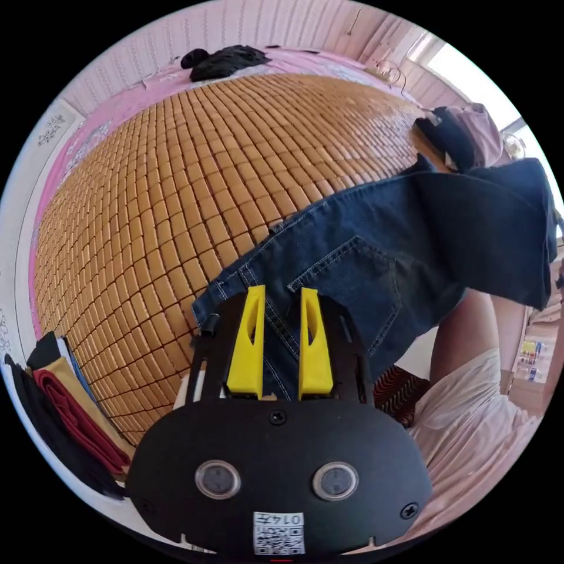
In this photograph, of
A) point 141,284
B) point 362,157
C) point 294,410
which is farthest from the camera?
point 362,157

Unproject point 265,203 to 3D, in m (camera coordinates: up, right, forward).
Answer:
(0.122, -0.027, 0.225)

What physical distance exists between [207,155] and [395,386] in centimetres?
73.0

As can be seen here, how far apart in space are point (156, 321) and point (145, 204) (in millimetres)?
201

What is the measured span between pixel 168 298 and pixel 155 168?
25.7 centimetres

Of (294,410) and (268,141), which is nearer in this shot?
(294,410)

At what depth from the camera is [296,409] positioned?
0.159 ft

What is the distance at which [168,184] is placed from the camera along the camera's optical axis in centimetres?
21.2

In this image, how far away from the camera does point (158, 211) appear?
20.7cm

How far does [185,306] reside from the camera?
0.200 meters

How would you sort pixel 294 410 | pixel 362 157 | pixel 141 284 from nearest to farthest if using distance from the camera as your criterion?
pixel 294 410, pixel 141 284, pixel 362 157

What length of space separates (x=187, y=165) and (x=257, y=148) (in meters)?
0.130

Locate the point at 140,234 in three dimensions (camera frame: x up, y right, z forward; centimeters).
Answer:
(8.4, -23.0, 20.0)

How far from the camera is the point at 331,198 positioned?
0.227 meters

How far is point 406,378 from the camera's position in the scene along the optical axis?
368 millimetres

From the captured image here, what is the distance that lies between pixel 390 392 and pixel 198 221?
2.027 feet

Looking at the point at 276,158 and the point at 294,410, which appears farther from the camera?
the point at 276,158

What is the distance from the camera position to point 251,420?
4.5 centimetres

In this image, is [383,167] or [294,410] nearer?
[294,410]

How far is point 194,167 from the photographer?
21.9cm

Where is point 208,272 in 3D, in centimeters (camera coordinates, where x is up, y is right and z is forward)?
(2.0, -9.9, 20.7)

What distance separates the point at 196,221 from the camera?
211 mm

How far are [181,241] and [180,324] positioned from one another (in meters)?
0.115
